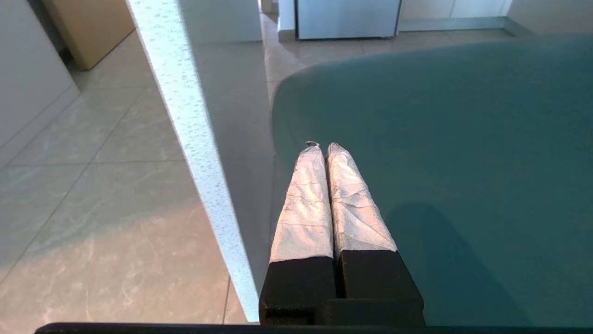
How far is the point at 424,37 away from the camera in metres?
1.977

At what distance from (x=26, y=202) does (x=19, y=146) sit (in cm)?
34.0

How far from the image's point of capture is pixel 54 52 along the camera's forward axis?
1.358m

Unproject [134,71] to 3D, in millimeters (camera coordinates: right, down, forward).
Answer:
(-961, -573, 1732)

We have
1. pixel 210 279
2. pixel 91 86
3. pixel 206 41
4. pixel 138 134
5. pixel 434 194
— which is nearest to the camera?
pixel 434 194

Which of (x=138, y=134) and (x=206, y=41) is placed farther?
(x=138, y=134)

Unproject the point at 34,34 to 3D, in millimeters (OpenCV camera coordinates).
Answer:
(-1130, -577, 1262)

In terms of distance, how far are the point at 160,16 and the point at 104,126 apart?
132.5cm

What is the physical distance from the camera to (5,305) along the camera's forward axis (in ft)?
2.446

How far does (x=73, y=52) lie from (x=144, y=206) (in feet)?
4.072

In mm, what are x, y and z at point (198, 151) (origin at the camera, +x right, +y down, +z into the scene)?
(-115, -20, 346)

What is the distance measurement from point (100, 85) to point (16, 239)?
1.014 meters

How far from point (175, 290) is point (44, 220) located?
1.796 ft

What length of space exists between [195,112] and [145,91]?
4.800ft

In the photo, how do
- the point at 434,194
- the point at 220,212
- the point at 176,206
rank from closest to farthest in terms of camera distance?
1. the point at 434,194
2. the point at 220,212
3. the point at 176,206

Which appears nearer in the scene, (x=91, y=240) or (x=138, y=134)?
(x=91, y=240)

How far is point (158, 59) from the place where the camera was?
10.46 inches

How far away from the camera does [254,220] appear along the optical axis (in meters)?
0.599

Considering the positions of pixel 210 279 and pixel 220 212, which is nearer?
pixel 220 212

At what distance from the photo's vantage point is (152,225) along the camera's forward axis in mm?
922

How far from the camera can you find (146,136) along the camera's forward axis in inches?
49.93

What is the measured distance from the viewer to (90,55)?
5.616ft

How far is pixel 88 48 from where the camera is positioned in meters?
1.694
